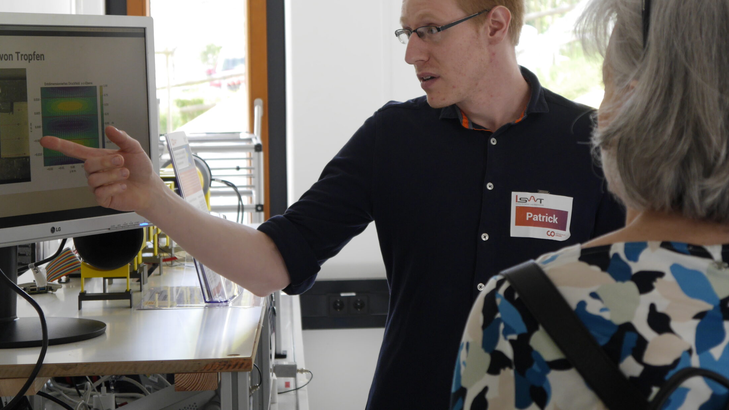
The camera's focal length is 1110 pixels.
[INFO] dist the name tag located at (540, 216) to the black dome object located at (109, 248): 0.67 meters.
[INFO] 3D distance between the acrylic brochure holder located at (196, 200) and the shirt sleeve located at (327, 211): 0.24 meters.
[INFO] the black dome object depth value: 1.74 meters.
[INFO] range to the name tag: 1.64 meters.
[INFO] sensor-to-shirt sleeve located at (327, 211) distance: 1.68 meters.
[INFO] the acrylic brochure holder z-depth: 1.78 meters.
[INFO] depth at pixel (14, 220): 1.56 meters.
